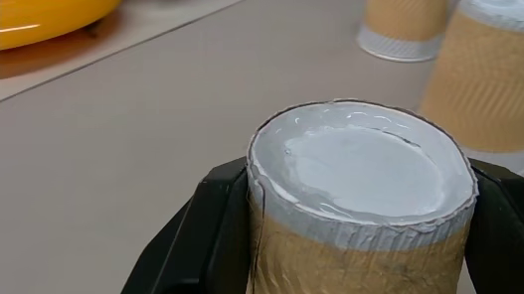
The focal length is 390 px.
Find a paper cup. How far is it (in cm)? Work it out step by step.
Pixel: (363, 190)
Opposite edges: (252, 235), (464, 247)
Size in pixels = sqrt((464 - 252)^2 + (247 - 235)^2) = 212 px
Actual size ≈ 4.4 cm
Depth = focal length * actual size / size in pixels = 390 * 4.4 / 212 = 8.1 cm
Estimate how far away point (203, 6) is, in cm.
37.8
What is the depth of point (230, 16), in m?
0.363
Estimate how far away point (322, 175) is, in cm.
8.4
